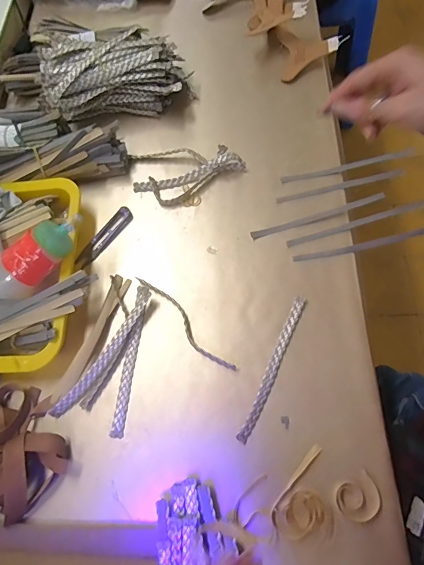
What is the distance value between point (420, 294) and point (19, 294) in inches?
43.56

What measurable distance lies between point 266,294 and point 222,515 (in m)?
0.235

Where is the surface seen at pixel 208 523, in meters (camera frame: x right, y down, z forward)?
(-0.004, 0.228, 0.354)

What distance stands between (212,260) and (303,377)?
0.177 m

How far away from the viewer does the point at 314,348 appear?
0.419m

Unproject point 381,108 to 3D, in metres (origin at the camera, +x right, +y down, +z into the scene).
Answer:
(0.153, -0.157, 0.337)

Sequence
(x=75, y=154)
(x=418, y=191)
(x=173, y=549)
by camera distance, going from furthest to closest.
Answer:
(x=418, y=191), (x=75, y=154), (x=173, y=549)

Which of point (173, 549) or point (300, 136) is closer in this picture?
point (173, 549)

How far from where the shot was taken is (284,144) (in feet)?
1.730

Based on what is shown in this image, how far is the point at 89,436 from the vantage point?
0.409 meters

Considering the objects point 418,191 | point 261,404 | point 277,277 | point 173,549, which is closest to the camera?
point 173,549

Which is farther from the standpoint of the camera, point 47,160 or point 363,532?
point 47,160

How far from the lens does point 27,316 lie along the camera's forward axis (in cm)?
42.4

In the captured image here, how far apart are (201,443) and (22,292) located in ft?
0.872

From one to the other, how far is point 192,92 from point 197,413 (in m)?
0.463

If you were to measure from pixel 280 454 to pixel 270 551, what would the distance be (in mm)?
84

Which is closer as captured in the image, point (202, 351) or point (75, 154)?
point (202, 351)

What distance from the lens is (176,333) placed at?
1.436 ft

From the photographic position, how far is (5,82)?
1.919 ft

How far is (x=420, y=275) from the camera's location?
115.8cm

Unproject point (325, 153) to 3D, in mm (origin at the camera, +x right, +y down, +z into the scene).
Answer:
(157, -179, 518)

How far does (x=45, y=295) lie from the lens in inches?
16.75

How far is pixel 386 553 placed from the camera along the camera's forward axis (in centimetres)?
34.7
